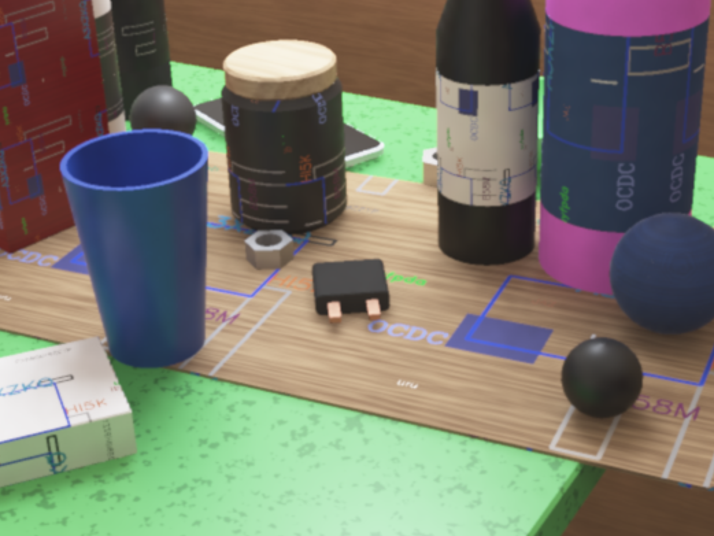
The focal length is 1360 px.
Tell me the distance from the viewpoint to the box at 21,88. 82.3 cm
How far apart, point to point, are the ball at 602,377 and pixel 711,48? 65.4 cm
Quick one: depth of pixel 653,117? 73.3 cm
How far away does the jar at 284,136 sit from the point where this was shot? 82.7 cm
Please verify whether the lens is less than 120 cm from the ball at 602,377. Yes
